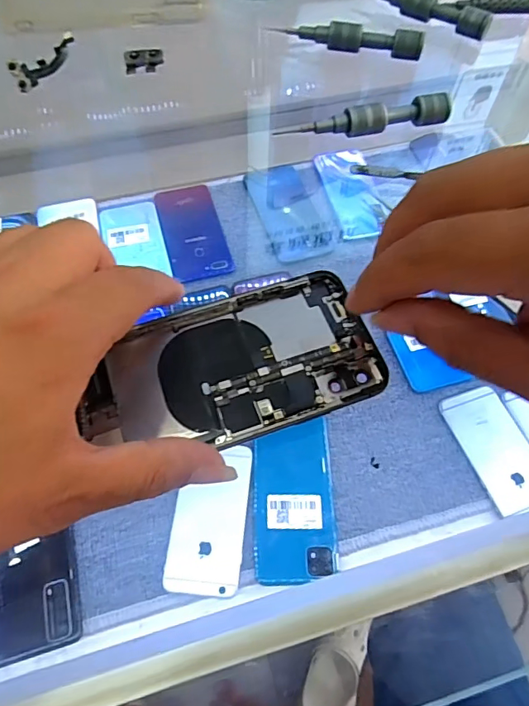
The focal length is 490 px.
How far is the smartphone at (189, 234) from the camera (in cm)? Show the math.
Edges: (181, 188), (205, 279)
Real size across the line of sight ~ 12.0 cm
Size in pixels = sqrt((205 - 181)**2 + (279 - 188)**2) = 94 px
Depth = focal length * real size / size in pixels = 490 * 12.0 / 94 = 62.6 cm
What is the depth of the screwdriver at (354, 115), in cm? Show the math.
Edges: (273, 134), (451, 106)
Real size across the line of sight ~ 11.0 cm
Size in pixels = sqrt((451 - 273)**2 + (134 - 106)**2) = 180 px
Depth = focal length * real size / size in pixels = 490 * 11.0 / 180 = 29.9 cm
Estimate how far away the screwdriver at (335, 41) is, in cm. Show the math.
Edges: (266, 28), (422, 48)
Real size across the line of sight ~ 11.0 cm
Size in pixels = sqrt((422 - 266)**2 + (48 - 28)**2) = 157 px
Depth = focal length * real size / size in pixels = 490 * 11.0 / 157 = 34.3 cm
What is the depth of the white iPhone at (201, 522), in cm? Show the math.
Edges: (233, 447), (215, 598)
Real size across the line of sight ~ 14.1 cm
Size in pixels = sqrt((233 - 215)**2 + (598 - 447)**2) = 152 px
Depth = focal length * real size / size in pixels = 490 * 14.1 / 152 = 45.5 cm
